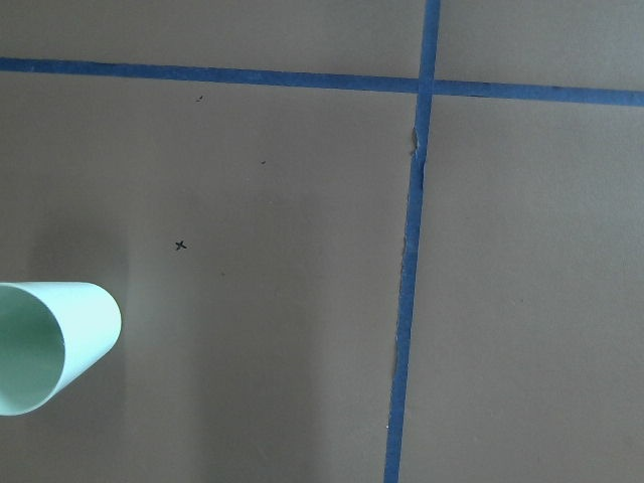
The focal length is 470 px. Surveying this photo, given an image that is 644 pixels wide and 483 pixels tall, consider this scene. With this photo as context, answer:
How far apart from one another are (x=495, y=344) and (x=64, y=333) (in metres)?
0.270

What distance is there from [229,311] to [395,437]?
5.80 inches

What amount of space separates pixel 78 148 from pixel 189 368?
179mm

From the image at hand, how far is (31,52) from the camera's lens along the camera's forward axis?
339 millimetres

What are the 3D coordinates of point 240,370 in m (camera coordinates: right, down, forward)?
(-0.059, 0.094, 0.334)

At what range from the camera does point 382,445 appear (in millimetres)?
329

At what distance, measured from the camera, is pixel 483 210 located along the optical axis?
0.319 metres

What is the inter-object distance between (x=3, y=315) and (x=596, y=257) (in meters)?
0.392

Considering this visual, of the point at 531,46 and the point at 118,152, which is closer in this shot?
the point at 531,46

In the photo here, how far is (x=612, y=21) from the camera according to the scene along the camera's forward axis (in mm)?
309

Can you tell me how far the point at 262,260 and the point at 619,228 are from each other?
245 mm

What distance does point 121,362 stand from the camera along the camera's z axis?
34.0 cm

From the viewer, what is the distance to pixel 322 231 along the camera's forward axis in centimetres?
32.7

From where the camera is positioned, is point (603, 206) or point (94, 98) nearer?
point (603, 206)

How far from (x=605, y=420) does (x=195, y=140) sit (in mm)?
344

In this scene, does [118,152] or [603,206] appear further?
[118,152]

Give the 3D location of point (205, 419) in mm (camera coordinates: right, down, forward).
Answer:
(-85, 130, 337)

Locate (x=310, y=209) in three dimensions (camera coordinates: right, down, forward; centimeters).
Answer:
(-0.9, -2.1, 32.7)

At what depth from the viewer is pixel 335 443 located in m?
0.331

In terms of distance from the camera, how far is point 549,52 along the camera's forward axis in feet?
1.025

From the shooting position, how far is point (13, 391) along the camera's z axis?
27.6 centimetres
